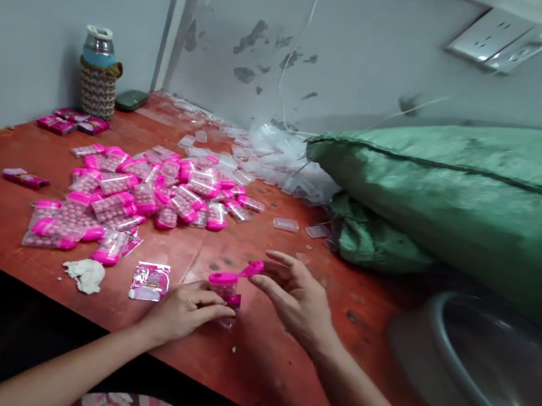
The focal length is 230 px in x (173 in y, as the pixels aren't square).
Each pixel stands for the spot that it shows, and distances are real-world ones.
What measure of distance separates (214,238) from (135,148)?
359 millimetres

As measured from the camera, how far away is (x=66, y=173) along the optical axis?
352mm

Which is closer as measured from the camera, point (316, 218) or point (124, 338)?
point (124, 338)

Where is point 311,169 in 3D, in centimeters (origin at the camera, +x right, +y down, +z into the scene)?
(11.9, -14.6, 87.2)

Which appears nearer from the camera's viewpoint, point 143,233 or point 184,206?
point 143,233

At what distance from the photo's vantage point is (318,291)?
28.6 cm

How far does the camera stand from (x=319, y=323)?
268 millimetres

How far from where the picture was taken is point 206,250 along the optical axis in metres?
0.411

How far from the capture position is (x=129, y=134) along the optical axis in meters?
0.538

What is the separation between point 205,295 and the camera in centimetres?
28.0

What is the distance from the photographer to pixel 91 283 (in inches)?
9.82

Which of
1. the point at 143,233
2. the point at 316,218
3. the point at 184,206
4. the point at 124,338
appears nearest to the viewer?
the point at 124,338

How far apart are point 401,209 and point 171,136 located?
59.4 centimetres

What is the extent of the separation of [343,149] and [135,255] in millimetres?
550

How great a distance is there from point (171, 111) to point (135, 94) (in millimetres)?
132

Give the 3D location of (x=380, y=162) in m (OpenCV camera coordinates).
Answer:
(0.211, -0.112, 0.605)

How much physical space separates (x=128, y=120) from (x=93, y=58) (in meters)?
0.205

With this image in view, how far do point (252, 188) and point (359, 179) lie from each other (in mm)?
233

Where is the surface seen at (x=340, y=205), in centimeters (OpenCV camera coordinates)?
(16.0, 0.9, 68.3)

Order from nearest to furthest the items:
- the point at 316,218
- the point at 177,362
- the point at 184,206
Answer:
the point at 177,362, the point at 184,206, the point at 316,218

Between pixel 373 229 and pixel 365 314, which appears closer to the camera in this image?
pixel 365 314

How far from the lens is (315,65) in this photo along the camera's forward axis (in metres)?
0.770

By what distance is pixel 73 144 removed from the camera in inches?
16.44
